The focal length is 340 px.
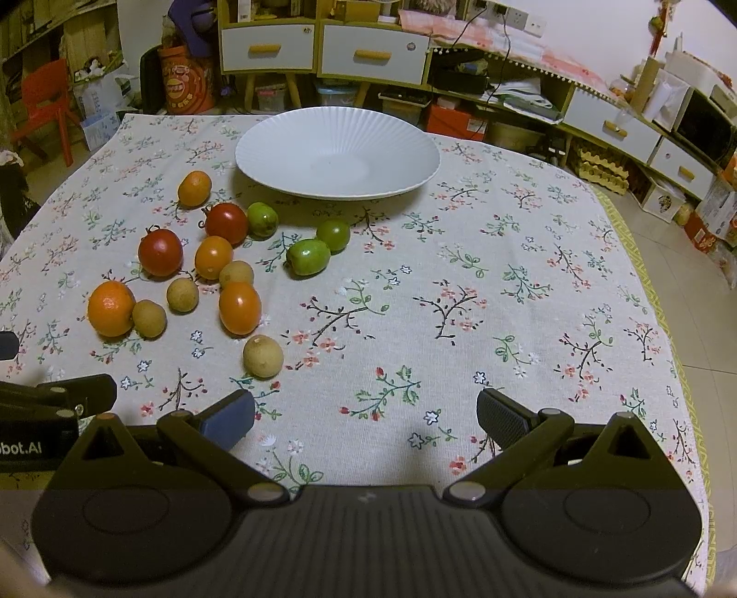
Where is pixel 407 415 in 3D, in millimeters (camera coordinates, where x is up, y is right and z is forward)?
(-62, 25, 200)

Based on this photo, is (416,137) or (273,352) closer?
(273,352)

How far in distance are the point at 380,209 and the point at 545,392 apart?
22.0 centimetres

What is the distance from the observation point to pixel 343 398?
0.671 feet

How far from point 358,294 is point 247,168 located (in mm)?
160

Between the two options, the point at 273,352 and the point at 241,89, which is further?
the point at 241,89

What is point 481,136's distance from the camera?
1.13 metres

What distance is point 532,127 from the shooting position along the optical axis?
108.4 centimetres

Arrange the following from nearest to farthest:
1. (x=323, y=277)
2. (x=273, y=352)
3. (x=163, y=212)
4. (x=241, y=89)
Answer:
1. (x=273, y=352)
2. (x=323, y=277)
3. (x=163, y=212)
4. (x=241, y=89)

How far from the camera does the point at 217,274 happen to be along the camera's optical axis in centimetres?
24.4

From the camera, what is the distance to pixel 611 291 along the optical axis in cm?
28.3

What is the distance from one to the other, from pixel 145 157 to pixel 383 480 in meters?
0.47

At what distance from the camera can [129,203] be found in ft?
1.00

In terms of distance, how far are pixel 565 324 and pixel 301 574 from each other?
0.28 m

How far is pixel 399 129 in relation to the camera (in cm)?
36.5

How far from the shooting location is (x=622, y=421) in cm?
6.9

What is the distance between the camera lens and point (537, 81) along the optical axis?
93.6 centimetres

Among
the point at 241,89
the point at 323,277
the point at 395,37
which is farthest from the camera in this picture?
the point at 241,89

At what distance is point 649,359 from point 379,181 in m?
0.32

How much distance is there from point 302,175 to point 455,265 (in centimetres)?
18.2

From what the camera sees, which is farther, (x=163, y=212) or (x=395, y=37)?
(x=395, y=37)

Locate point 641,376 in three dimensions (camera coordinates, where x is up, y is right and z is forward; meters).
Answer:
(-0.055, 0.238, 0.221)

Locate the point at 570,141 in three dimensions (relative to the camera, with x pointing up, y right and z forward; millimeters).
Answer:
(677, 807, 1051)
